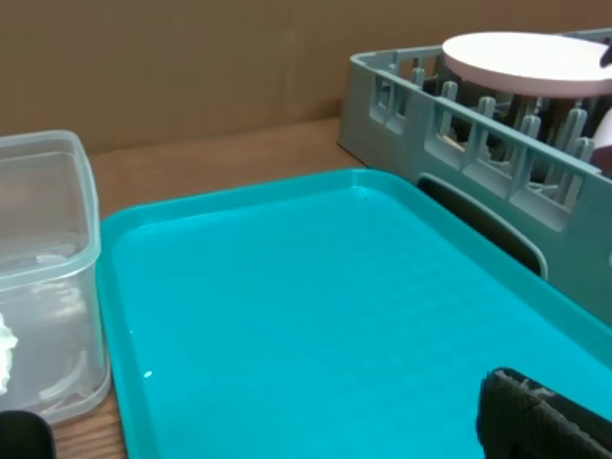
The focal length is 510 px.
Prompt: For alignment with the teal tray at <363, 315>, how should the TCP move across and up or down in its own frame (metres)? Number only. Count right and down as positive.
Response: 0.09, 0.15

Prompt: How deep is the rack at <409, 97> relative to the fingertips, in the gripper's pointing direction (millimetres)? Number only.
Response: 410

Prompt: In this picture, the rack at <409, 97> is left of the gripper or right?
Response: right

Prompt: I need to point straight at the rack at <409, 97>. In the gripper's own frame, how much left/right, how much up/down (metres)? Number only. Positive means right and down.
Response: 0.16, 0.05

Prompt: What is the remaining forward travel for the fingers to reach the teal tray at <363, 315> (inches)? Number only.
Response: 8

